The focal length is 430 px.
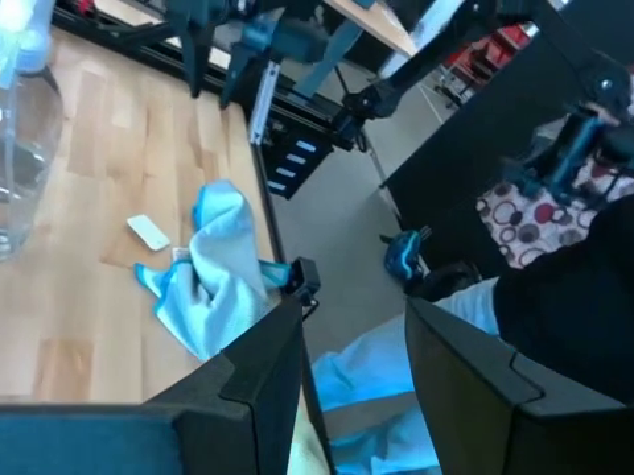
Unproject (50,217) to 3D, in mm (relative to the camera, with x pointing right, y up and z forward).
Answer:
(-283, 22, 451)

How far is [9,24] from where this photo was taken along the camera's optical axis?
0.237m

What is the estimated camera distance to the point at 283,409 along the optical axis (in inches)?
3.08

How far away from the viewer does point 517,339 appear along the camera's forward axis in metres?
0.679

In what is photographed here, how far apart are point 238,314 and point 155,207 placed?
0.194 meters

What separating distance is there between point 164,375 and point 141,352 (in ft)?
0.103

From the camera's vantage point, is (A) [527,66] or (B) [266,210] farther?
(A) [527,66]

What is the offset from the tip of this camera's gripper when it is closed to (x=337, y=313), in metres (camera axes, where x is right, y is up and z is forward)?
(0.087, -0.343, 1.934)

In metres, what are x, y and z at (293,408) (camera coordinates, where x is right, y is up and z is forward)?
(-0.005, -0.036, 0.090)

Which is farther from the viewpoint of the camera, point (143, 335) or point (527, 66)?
point (527, 66)

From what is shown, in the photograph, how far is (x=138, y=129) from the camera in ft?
2.031

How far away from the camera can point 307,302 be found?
0.562m

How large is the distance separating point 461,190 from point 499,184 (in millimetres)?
253

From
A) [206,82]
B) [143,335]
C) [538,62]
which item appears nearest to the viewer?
[143,335]

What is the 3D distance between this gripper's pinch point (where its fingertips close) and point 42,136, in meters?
0.318

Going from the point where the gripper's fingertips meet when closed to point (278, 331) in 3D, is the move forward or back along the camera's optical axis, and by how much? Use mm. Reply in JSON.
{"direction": "back", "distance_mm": 25}

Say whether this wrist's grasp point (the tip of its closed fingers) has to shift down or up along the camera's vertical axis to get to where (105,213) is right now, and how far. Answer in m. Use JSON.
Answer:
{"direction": "up", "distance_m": 0.048}

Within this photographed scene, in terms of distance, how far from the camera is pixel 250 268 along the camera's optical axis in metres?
0.522

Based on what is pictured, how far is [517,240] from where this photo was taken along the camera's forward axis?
2.294 meters

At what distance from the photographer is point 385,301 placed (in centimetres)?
234.3

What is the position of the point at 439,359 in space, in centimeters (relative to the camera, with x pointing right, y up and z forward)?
(2.4, -2.4, 8.3)

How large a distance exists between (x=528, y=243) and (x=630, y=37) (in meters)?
1.112

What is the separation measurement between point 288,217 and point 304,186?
0.355m

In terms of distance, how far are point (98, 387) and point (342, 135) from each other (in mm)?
748

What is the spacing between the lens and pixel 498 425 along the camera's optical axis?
6.2 cm

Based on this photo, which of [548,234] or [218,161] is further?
[548,234]

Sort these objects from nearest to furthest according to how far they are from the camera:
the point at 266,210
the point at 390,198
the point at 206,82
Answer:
the point at 266,210 → the point at 206,82 → the point at 390,198
